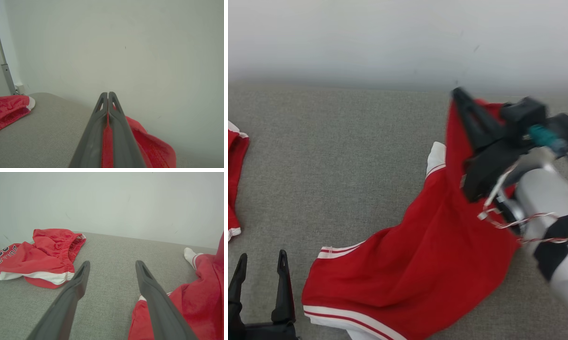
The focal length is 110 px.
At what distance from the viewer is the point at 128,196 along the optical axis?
1.788ft

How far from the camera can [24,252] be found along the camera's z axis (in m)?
0.26

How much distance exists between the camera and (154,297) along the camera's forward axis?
0.225 feet

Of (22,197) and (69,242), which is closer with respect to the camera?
(69,242)

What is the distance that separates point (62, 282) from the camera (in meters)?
0.21

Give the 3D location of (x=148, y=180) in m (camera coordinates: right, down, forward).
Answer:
(0.162, -0.334, 0.505)

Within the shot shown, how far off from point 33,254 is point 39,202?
50.1 cm

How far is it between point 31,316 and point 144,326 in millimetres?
174

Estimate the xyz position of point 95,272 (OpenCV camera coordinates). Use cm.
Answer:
(-3.7, 3.9, 25.6)

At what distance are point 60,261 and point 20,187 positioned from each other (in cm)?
65.0

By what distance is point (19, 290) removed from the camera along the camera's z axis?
20.9 cm

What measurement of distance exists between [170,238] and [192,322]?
1.729ft

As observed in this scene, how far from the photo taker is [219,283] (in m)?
0.20

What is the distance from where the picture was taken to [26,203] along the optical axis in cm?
61.7

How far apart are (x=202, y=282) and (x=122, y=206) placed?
0.48m

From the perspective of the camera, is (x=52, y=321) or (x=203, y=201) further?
(x=203, y=201)

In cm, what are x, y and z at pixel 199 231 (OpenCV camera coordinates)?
(45.7, -12.9, 57.9)

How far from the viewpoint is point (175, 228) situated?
59.0 cm

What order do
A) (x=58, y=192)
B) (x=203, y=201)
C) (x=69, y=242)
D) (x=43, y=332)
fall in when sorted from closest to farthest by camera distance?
(x=43, y=332) → (x=69, y=242) → (x=203, y=201) → (x=58, y=192)

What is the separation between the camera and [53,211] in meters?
0.63

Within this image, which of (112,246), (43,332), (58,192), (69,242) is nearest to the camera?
(43,332)

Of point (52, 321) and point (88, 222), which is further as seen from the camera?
point (88, 222)

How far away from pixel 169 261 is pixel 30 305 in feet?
1.10
